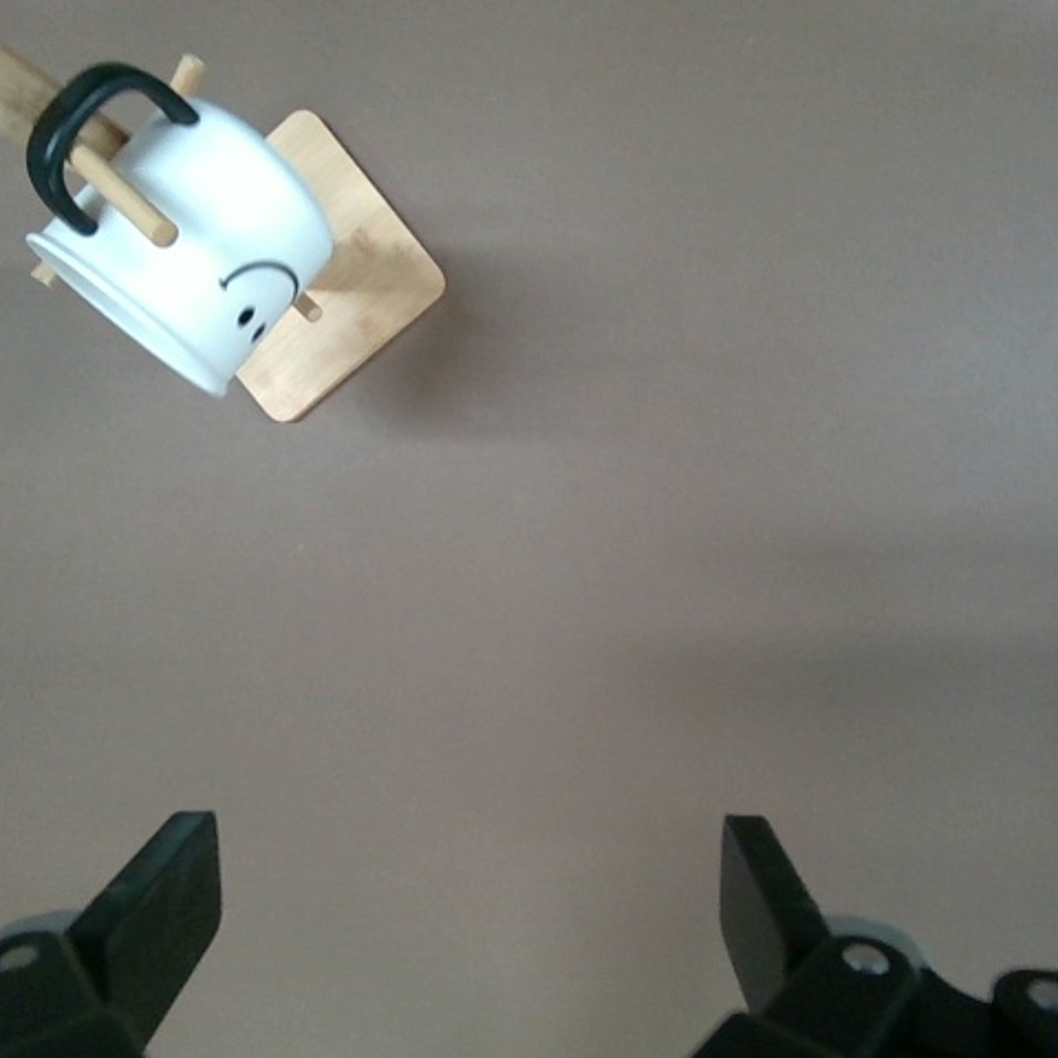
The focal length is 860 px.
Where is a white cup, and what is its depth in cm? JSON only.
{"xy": [197, 298], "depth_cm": 33.0}
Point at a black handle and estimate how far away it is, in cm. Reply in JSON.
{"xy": [100, 82], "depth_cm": 29.4}
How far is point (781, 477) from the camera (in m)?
0.601
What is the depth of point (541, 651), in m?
0.626
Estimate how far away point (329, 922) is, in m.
0.661
